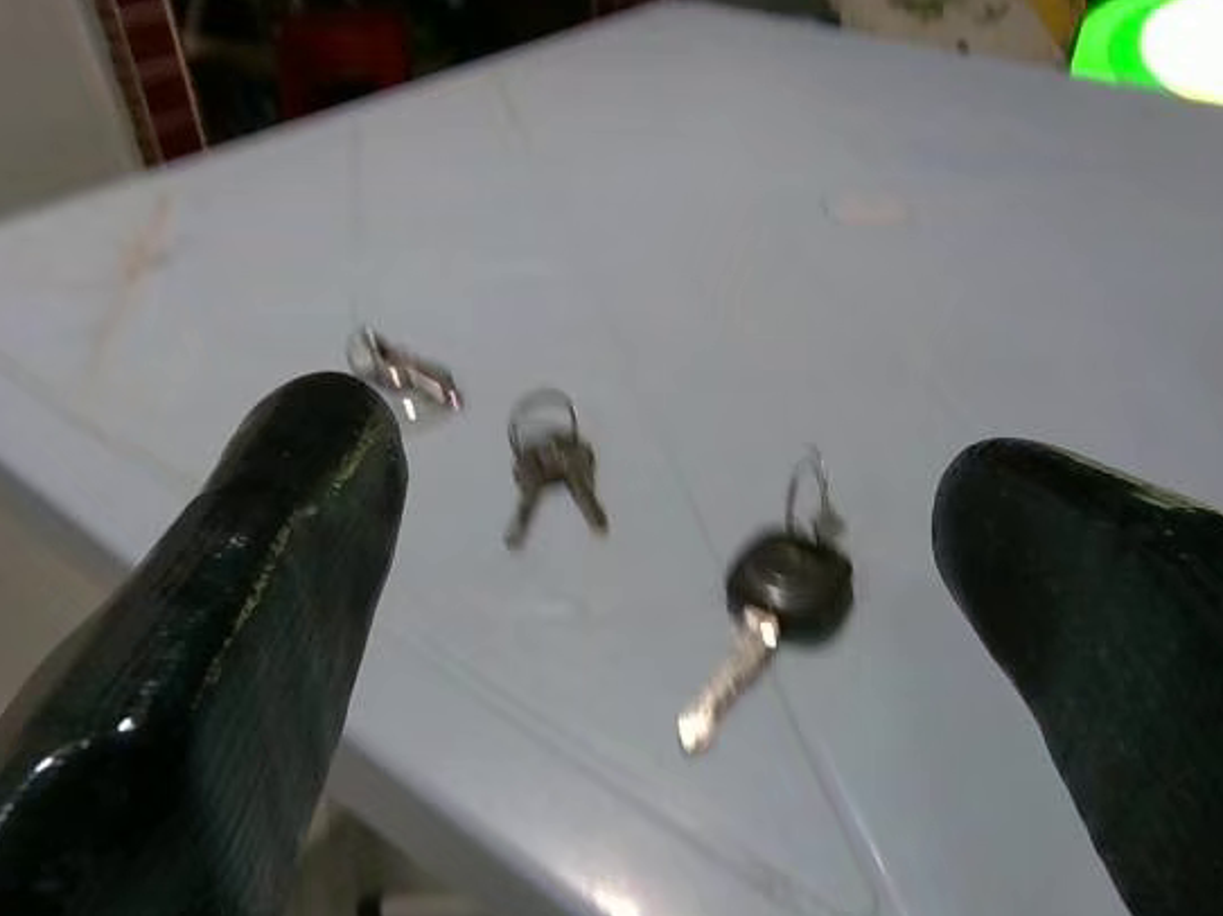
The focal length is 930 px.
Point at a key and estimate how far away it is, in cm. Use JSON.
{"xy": [790, 580], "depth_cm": 27.5}
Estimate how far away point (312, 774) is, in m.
0.078
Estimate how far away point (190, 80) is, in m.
0.898
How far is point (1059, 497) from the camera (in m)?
0.088
